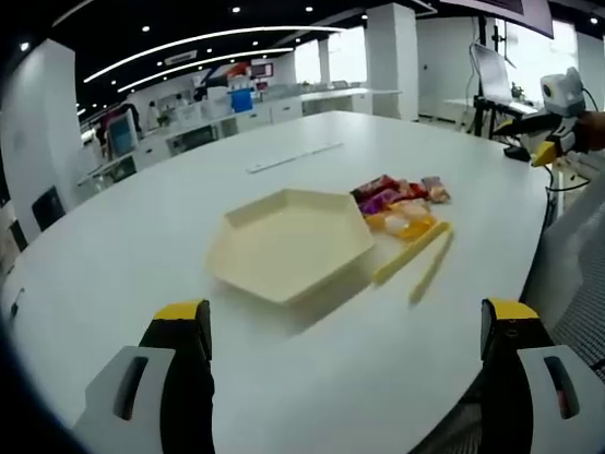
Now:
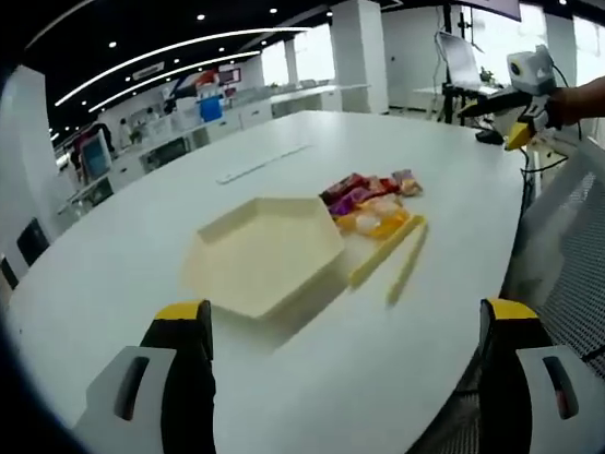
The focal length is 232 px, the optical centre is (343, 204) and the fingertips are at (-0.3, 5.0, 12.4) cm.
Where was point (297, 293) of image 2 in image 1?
[322, 283]
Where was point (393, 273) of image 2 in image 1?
[417, 274]
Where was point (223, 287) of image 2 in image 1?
[248, 271]
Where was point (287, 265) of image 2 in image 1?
[314, 256]
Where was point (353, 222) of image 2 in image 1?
[382, 221]
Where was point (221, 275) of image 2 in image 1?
[247, 259]
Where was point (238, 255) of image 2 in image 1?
[265, 242]
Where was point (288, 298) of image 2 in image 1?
[313, 288]
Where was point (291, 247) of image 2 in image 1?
[318, 239]
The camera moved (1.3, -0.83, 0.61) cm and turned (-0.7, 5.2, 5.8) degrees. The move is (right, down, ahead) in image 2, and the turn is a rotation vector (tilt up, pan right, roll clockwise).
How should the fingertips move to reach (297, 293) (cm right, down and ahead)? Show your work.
Match in image 1: (322, 283)
Lens distortion: too large to triangulate
Estimated depth: about 20.6 cm
Right of the camera: about -4.4 cm
Down from the camera: about 8.4 cm
Offset = (right, down, depth) - fingertips = (-4.4, 8.4, 20.6) - (-0.3, 5.0, 12.4) = (-4.1, 3.4, 8.2) cm
Between the fingers? no
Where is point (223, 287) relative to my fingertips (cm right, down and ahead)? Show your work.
Match in image 1: (248, 271)
Lens distortion: too large to triangulate
Estimated depth: about 23.5 cm
Right of the camera: about -14.3 cm
Down from the camera: about 9.8 cm
Offset = (right, down, depth) - fingertips = (-14.3, 9.8, 23.5) - (-0.3, 5.0, 12.4) = (-14.0, 4.8, 11.1) cm
Between the fingers? no
